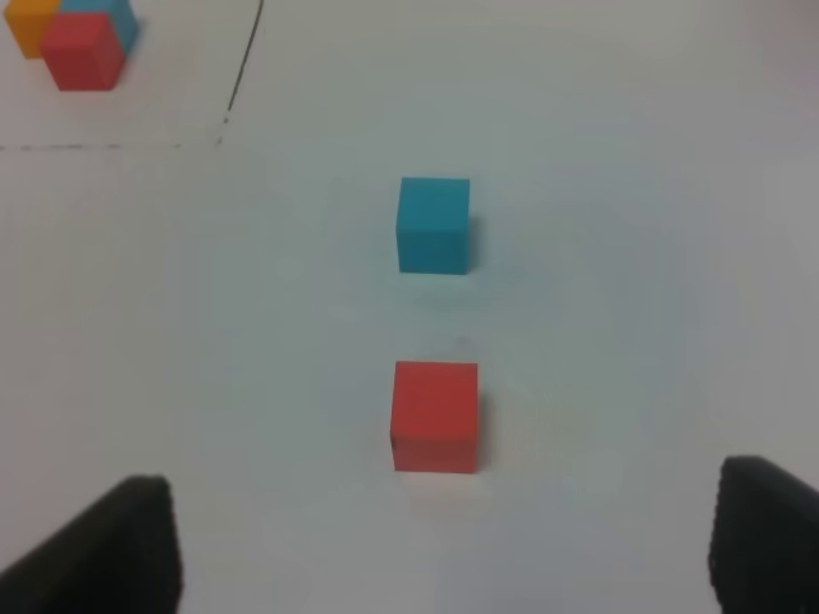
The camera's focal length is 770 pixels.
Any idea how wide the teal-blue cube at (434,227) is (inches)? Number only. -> 1.6
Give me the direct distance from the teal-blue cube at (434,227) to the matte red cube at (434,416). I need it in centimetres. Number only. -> 12.0
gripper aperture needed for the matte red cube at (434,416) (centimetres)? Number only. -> 4.0
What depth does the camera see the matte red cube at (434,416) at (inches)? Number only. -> 14.1
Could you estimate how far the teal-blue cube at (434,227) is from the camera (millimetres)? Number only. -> 429
